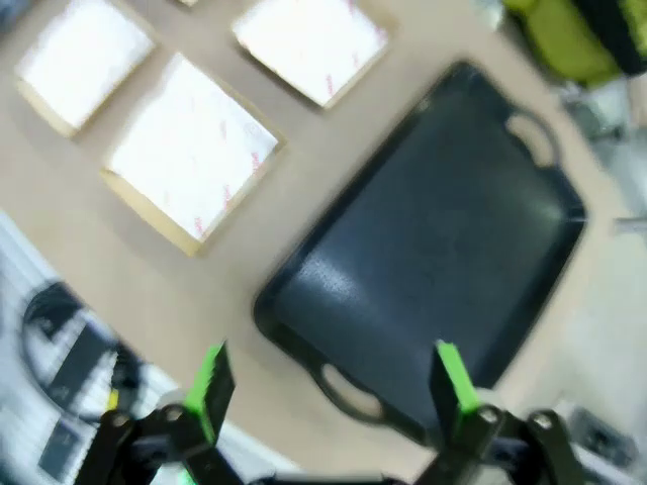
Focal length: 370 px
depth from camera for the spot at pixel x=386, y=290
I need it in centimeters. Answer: That's 38.5 cm.
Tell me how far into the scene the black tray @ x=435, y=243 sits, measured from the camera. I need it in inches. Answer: I'd say 15.5 in.
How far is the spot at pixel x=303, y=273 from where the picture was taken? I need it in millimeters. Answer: Maybe 366 mm.
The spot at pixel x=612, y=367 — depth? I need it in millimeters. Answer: Roughly 762 mm.
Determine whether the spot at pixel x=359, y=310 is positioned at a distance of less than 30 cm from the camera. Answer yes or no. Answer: no
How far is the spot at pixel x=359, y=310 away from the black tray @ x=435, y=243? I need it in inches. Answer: 4.4 in or so.
